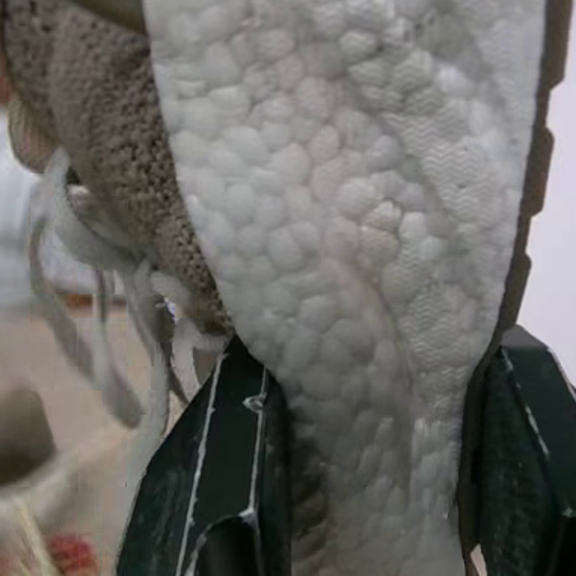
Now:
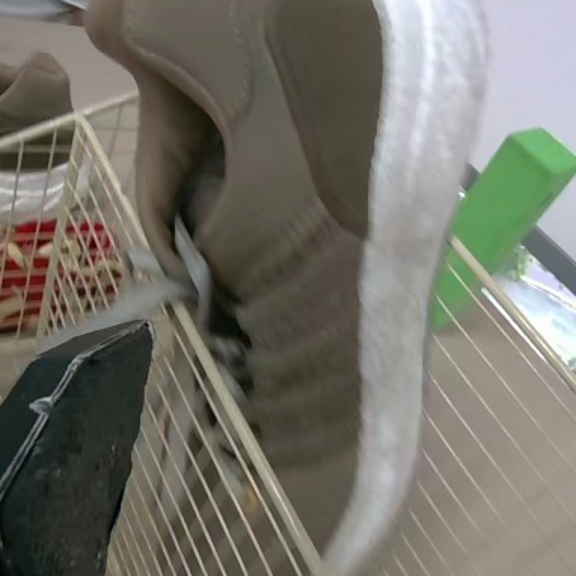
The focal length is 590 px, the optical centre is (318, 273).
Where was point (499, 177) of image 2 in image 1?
hidden
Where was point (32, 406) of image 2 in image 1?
on the gripper
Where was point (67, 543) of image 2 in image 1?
on the gripper
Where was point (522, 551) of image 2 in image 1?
out of view
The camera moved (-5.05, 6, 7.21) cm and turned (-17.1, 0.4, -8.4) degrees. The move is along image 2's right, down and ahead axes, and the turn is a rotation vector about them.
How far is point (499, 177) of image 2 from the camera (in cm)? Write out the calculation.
Same point in image 1: hidden, so can't triangulate
Estimated depth ≈ 41.7 cm
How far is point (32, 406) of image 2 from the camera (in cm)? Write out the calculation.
Same point in image 1: it moves with the camera, so can't triangulate
Estimated depth ≈ 6.6 cm
